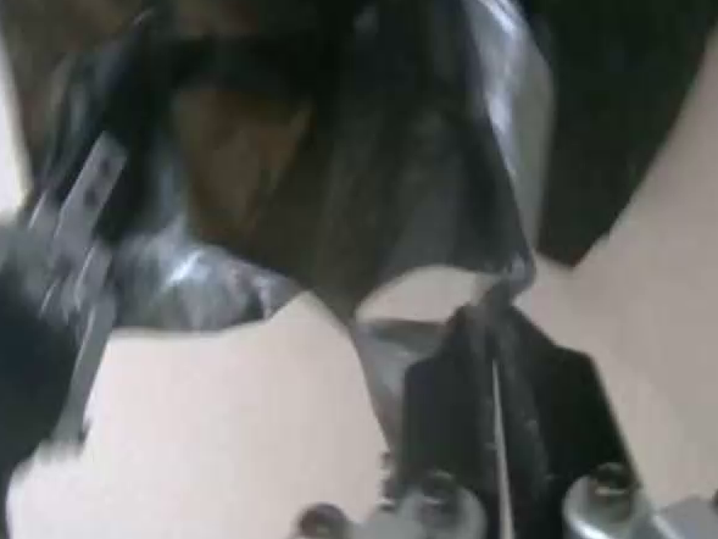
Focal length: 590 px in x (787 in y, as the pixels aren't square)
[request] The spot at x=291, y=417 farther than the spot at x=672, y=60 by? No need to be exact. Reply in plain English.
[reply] It's 26 cm farther away.
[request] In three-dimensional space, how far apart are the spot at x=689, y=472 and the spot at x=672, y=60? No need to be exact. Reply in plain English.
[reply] Best guess: 32 cm.
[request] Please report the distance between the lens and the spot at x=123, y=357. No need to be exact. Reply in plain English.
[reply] Around 56 cm.
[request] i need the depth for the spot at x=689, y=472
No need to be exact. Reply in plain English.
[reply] Estimated at 49 cm.
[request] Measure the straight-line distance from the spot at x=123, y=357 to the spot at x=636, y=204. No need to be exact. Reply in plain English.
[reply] About 44 cm, straight-line.
